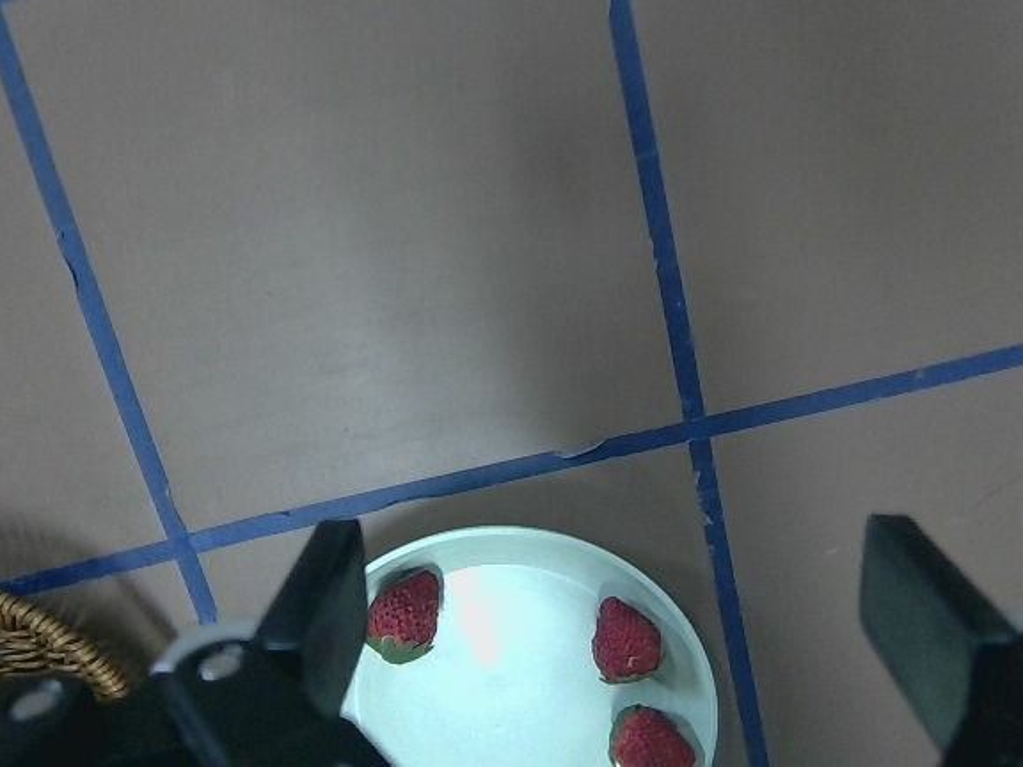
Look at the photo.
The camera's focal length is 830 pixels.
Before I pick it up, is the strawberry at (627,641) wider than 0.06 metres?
No.
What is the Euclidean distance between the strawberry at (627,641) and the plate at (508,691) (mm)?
Around 71 millimetres, point to point.
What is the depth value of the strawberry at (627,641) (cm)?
That's 35.7 centimetres.
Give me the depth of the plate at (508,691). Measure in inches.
The plate at (508,691) sits about 15.3 inches away.
